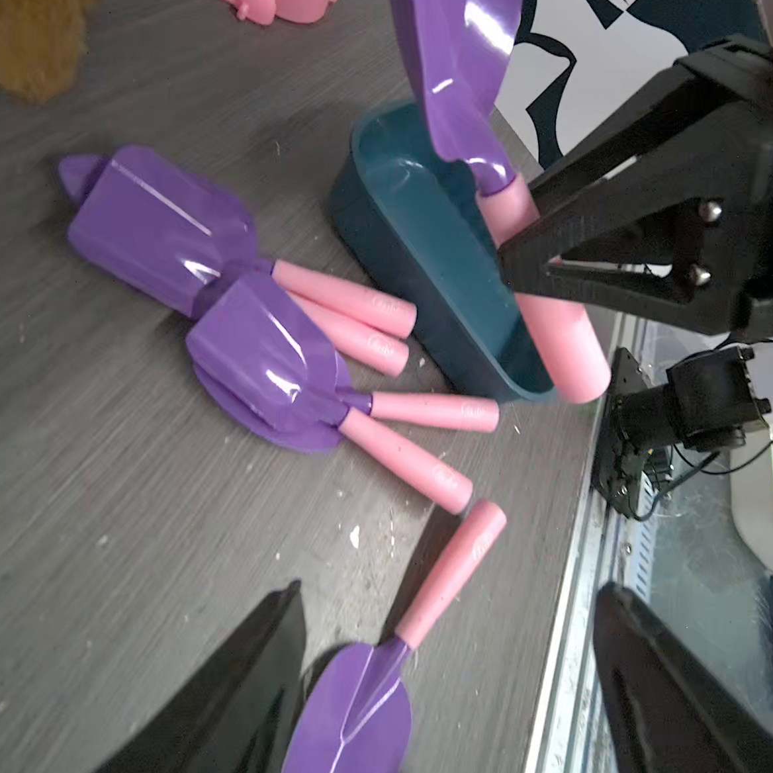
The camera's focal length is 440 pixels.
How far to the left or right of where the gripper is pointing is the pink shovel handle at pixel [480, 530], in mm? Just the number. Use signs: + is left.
-28
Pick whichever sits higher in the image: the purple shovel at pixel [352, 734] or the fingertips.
the fingertips
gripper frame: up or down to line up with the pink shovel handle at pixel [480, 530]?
down
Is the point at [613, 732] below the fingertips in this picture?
yes
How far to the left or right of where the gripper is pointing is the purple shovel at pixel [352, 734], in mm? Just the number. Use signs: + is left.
49
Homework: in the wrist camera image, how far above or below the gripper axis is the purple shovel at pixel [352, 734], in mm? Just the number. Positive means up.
-193
